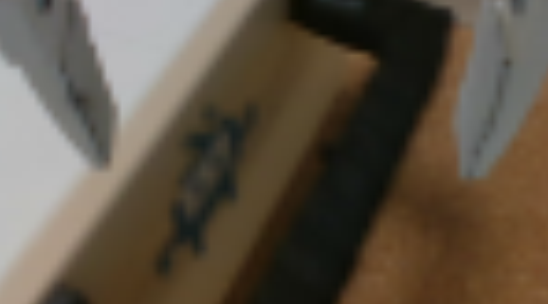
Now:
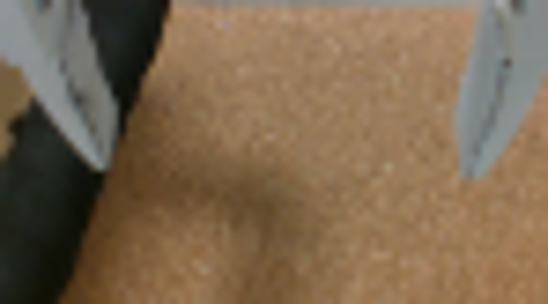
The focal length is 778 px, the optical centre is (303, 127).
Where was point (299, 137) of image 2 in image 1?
[490, 166]
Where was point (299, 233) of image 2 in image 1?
[476, 255]
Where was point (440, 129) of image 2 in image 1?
out of view
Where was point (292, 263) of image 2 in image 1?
[466, 280]
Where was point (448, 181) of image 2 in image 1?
out of view
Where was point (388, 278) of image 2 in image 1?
out of view
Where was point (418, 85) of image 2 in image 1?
out of view
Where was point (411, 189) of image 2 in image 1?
out of view
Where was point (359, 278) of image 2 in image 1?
out of view
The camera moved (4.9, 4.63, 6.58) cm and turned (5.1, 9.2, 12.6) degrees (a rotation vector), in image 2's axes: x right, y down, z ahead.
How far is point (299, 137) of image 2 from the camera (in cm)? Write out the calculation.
Match in image 1: (490, 166)
Lens distortion: small
Corrected for the turn = (490, 166) rotated by (-5.1, -9.2, -12.6) degrees = (375, 206)
Parallax in x = 375 - 299 = 76 px
Pixels from centre = 375 - 303 = 72 px
Depth = (focal length * move right - pixels from centre * move ahead) / parallax = (778 * 4.9 - 72 * 6.58) / 76 = (3812.2 - 473.76) / 76 = 3338.44 / 76 = 43.9 cm
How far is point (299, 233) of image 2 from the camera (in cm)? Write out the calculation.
Match in image 1: (476, 255)
Lens distortion: small
Corrected for the turn = (476, 255) rotated by (-5.1, -9.2, -12.6) degrees = (382, 296)
Parallax in x = 382 - 299 = 83 px
Pixels from centre = 382 - 303 = 79 px
Depth = (focal length * move right - pixels from centre * move ahead) / parallax = (778 * 4.9 - 79 * 6.58) / 83 = (3812.2 - 519.82) / 83 = 3292.38 / 83 = 39.7 cm
